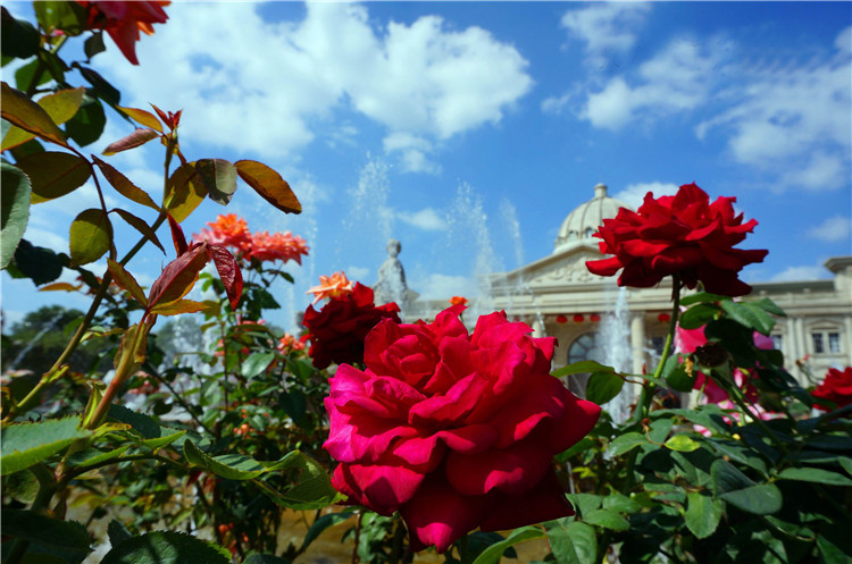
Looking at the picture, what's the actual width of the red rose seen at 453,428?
about 121mm
